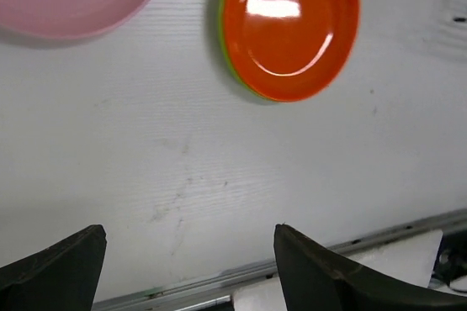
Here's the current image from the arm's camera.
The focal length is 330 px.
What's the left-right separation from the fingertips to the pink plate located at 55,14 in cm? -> 10.5 centimetres left
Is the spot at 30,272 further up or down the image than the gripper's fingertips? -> down
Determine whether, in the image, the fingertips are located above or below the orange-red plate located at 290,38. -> below
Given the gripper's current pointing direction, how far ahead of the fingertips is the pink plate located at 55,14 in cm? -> 18.6 centimetres
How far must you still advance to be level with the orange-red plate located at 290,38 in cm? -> 25.3 centimetres
